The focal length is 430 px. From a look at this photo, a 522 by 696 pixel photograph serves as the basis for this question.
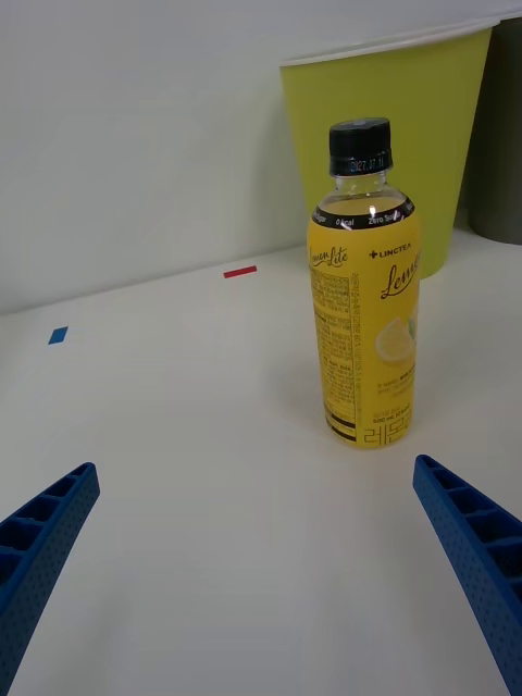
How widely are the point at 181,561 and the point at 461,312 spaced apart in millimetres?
344

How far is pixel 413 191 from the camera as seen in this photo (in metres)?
0.418

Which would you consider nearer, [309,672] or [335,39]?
[309,672]

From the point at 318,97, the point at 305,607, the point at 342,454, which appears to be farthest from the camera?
the point at 318,97

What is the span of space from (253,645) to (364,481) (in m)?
0.119

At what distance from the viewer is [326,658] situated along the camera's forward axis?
202 millimetres

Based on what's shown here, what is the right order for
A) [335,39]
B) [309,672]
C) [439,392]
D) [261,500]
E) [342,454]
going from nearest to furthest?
[309,672]
[261,500]
[342,454]
[439,392]
[335,39]

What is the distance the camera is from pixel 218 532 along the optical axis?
0.891ft

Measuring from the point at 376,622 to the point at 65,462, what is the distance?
0.264m

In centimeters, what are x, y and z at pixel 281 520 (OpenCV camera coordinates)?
(1.4, 10.8, 27.0)

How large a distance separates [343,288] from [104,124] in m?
0.421

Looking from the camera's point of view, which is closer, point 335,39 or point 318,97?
point 318,97

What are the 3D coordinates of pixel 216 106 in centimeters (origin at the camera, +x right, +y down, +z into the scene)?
(-5.1, -29.2, 50.6)

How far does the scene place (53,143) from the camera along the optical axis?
1.649 feet

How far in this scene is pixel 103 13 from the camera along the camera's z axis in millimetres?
443

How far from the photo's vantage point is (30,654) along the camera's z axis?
228mm

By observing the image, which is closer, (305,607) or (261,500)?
(305,607)

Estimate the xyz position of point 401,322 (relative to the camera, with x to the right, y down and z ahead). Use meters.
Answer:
(0.082, -0.016, 0.245)

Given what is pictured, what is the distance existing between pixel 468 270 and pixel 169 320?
35.5cm

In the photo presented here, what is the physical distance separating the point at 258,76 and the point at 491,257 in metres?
0.348

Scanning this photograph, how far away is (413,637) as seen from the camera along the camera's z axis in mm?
202

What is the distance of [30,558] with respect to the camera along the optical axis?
98mm

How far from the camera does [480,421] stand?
309 mm
